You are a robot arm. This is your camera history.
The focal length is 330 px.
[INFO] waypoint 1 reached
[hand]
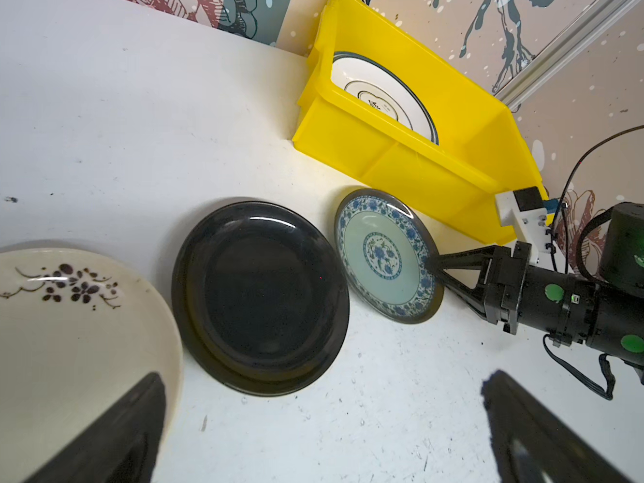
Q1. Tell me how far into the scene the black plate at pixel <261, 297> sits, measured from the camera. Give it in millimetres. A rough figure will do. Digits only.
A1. 273

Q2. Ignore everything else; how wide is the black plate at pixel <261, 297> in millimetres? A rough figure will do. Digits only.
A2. 149

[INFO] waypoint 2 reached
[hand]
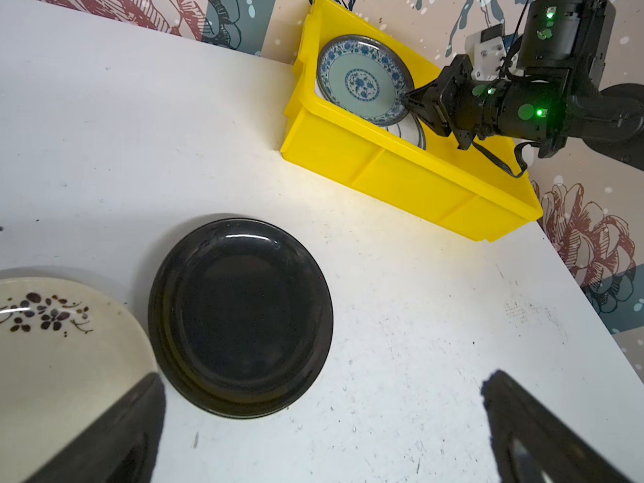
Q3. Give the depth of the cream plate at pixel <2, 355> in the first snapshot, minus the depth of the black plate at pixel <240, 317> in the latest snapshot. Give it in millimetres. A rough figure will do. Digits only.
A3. -89

